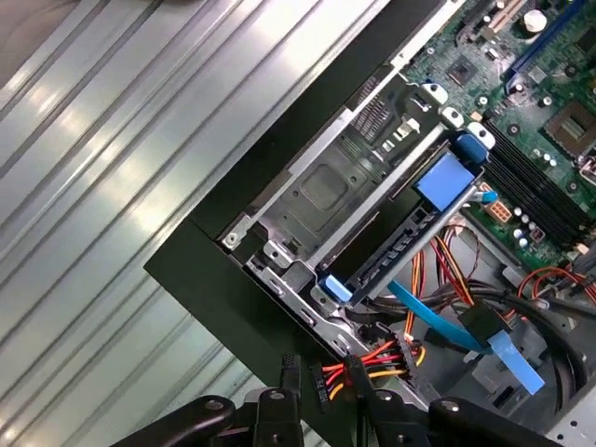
Prompt: Which is the closer of the two, the surface at (516, 396) or the disk at (396, 240)?
Response: Pretty sure it's the disk at (396, 240).

Prompt: The surface at (536, 108) or the surface at (363, 421), which one's closer?
Response: The surface at (363, 421), by the look of it.

Prompt: Report the depth value at the surface at (310, 135). [centimeters]
Response: I'd say 18.4 cm.

Prompt: Roughly how far is the surface at (516, 396) from the surface at (536, 108) in the actual scene? [centimeters]
Response: Around 26.3 cm.

Prompt: From the viewpoint of this shot, is the surface at (63, 111) under 70 cm away? (Y/N)
Response: Y

Prompt: what is distance of the surface at (37, 187) to the camera
[centimeters]
Response: Its depth is about 36.4 cm.

